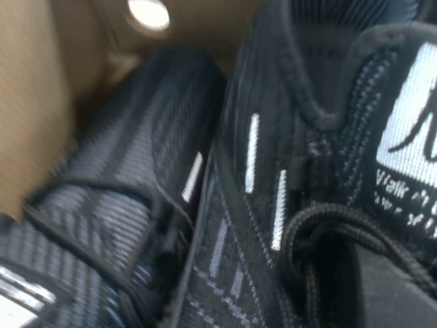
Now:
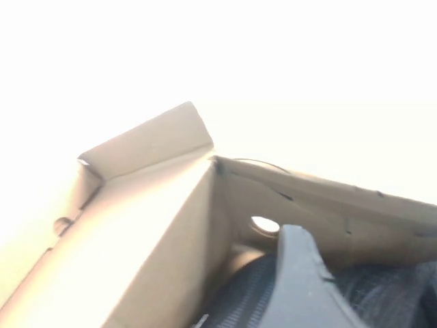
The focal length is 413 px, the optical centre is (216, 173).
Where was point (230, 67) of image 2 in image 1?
out of view
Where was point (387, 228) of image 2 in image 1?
out of view
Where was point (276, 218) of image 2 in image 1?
out of view
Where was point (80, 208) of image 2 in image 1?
out of view
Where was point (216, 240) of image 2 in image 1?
[74, 37]
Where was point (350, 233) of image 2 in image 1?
out of view
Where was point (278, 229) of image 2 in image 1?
[163, 6]
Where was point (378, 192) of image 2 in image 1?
out of view
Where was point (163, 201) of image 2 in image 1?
out of view
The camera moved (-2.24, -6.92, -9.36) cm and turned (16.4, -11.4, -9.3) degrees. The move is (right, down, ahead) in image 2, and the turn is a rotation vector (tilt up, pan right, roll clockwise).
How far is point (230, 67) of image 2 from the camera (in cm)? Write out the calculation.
Same point in image 1: out of view, so can't triangulate
Depth: about 59.6 cm
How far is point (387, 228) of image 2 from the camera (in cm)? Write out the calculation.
Same point in image 1: out of view, so can't triangulate
Depth: about 27.2 cm
